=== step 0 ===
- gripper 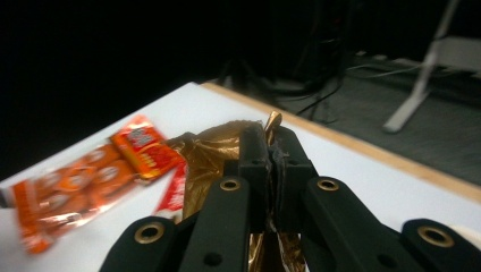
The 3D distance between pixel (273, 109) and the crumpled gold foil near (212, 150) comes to 48 cm.
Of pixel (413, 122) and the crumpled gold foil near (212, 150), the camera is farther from pixel (413, 122).
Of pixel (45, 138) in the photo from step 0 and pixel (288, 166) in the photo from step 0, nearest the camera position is pixel (288, 166) in the photo from step 0.
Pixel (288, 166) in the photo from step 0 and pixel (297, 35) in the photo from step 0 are 150 cm apart.
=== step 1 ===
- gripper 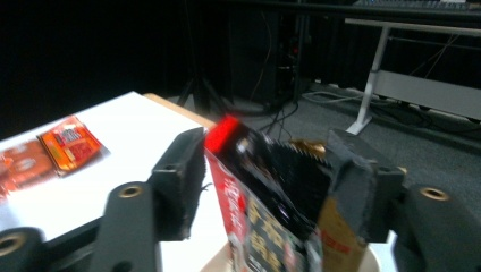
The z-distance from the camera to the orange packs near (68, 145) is 51 cm.
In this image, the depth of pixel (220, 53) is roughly 152 cm.
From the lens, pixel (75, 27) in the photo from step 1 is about 112 cm away.
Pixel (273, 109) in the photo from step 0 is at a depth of 57 cm.
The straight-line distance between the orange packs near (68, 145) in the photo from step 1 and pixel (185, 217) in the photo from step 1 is 55 cm.
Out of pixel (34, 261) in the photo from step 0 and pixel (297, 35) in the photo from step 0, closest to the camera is pixel (34, 261) in the photo from step 0.
